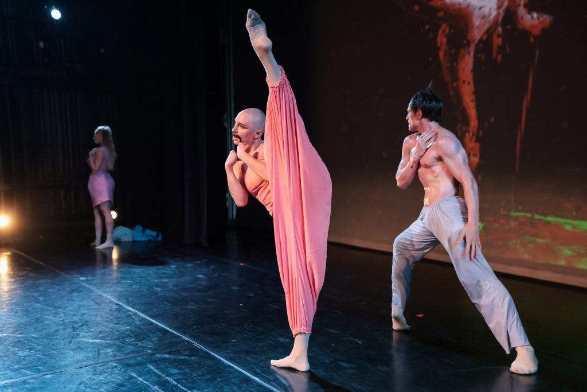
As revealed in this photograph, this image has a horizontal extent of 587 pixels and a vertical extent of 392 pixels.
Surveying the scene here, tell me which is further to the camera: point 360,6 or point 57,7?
point 57,7

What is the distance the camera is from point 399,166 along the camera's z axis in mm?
3318

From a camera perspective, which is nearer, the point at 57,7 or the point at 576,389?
the point at 576,389

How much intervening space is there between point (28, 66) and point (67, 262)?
5.00 meters

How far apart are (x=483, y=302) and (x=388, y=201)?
3.79 metres

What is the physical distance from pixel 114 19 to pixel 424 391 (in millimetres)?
8480

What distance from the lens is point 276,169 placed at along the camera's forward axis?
8.49 feet

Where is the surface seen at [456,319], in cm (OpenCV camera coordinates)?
(111, 84, 371)

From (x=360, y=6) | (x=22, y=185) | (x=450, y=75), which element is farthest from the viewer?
(x=22, y=185)

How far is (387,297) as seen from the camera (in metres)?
4.35

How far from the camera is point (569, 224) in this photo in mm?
4789

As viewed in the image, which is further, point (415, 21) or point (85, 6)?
point (85, 6)

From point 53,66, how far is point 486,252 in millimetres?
7904

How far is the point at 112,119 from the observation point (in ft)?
33.3

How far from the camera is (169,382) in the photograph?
8.53 feet

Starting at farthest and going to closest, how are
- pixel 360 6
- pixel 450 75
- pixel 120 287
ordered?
pixel 360 6 > pixel 450 75 > pixel 120 287

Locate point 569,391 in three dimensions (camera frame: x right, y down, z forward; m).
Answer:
(1.27, 0.90, 2.50)

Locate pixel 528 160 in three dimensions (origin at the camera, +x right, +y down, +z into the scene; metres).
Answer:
(2.20, -0.33, 5.10)

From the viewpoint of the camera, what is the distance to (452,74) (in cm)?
571

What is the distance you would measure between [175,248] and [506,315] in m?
4.87

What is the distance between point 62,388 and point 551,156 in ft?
14.3

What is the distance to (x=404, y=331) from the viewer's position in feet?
11.2

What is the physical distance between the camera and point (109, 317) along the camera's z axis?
12.2 ft
